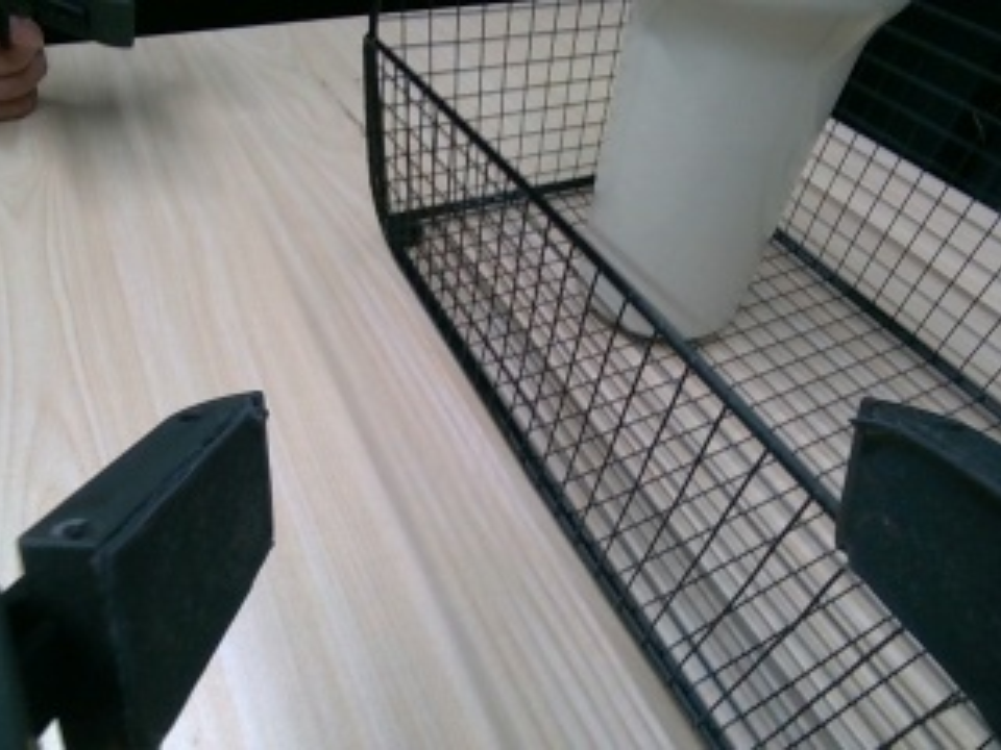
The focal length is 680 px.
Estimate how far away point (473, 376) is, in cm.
28.8
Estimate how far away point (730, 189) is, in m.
0.249
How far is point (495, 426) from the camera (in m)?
0.273
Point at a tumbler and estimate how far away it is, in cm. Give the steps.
Position in the image: (733, 142)
Edge pixels: (618, 72), (798, 171)
Size in pixels = √((798 - 618)² + (171 - 72)²) = 205 px
Actual size ≈ 7.7 cm
Depth = focal length · actual size / size in pixels = 680 · 7.7 / 205 = 25.5 cm
